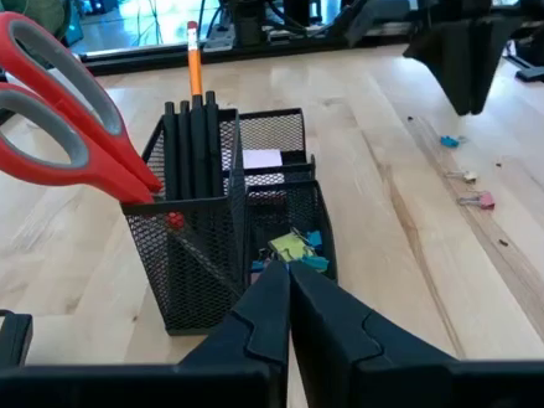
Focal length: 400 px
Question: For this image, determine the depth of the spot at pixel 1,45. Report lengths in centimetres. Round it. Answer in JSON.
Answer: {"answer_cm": 15}

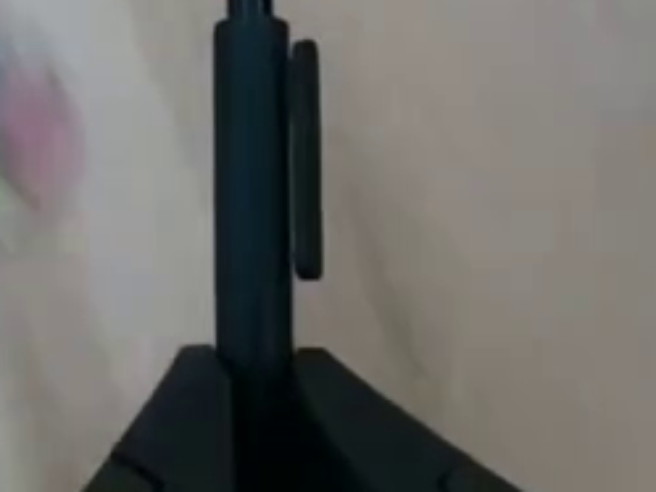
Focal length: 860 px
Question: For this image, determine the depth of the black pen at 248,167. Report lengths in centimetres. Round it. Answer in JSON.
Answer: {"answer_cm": 10}

